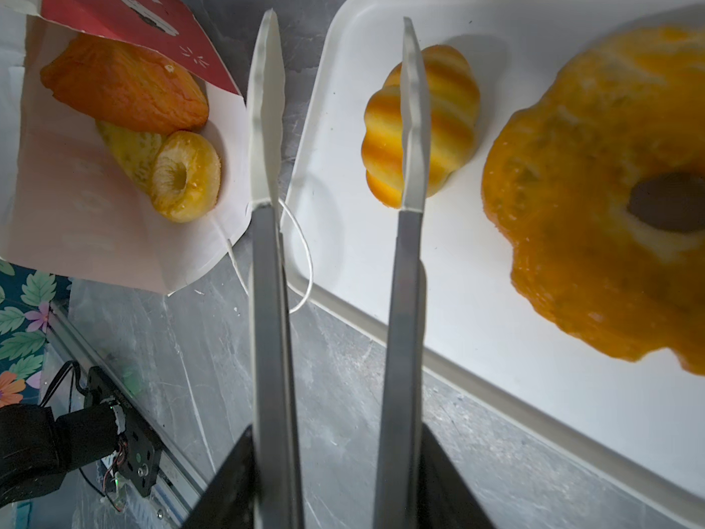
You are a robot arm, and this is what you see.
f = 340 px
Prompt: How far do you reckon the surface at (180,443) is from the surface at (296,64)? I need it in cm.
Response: 40.0 cm.

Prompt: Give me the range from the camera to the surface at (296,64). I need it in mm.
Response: 287 mm.

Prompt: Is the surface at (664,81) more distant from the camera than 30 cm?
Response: No.

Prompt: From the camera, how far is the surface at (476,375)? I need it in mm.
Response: 214 mm.

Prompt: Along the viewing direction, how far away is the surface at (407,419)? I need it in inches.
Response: 3.1 in.

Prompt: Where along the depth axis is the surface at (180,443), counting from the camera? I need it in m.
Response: 0.389 m.

